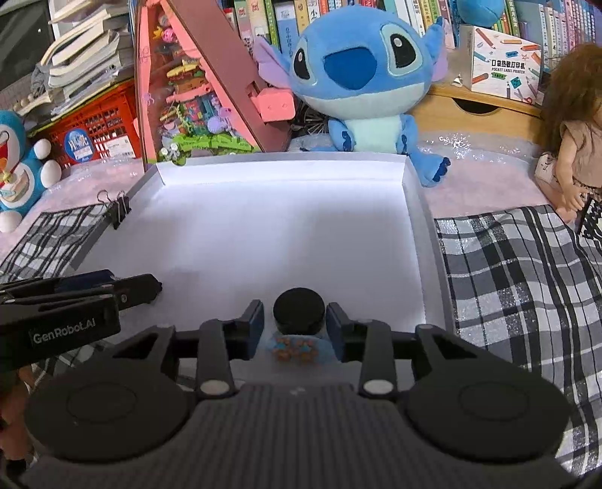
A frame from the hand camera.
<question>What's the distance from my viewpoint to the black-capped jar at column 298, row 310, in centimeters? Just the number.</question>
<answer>17</answer>
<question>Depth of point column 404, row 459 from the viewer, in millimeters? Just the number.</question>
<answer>34</answer>
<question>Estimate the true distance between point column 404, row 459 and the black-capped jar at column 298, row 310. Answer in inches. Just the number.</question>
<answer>6</answer>
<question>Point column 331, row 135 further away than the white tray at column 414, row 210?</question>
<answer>Yes.</answer>
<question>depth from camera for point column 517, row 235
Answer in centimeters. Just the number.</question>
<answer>19</answer>
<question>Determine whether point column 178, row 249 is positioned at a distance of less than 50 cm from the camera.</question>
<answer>Yes.</answer>
